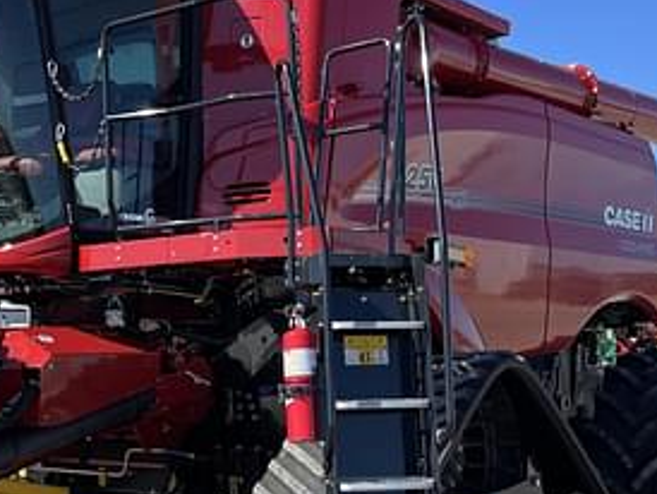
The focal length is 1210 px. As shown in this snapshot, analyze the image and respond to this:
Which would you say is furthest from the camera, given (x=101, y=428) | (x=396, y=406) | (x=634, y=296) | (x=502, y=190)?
(x=634, y=296)

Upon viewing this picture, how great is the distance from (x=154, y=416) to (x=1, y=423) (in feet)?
2.85

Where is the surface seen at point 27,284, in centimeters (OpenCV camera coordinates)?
(-133, 16, 527)

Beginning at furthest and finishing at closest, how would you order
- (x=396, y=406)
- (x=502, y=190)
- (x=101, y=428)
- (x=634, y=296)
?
(x=634, y=296) > (x=502, y=190) > (x=101, y=428) > (x=396, y=406)

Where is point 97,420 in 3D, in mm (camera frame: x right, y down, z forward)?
(-917, 688, 4717)

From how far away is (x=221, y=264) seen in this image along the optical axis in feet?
15.4

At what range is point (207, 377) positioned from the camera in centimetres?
528

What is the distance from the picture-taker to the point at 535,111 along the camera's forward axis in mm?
7195

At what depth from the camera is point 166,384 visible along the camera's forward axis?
16.7 ft

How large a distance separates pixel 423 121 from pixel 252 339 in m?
1.56

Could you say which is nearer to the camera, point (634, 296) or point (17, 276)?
point (17, 276)

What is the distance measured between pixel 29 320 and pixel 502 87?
311cm

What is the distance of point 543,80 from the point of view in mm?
7418

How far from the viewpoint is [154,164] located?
5142 mm

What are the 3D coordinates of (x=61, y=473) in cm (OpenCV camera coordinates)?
(-118, 100, 524)

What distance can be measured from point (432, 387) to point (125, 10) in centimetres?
221

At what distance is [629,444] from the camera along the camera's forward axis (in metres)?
7.32

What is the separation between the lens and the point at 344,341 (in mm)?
4038

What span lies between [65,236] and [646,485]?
13.2ft

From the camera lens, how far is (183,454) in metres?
5.28

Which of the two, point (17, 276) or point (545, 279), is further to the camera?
point (545, 279)

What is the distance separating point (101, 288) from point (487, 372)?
1.70 m
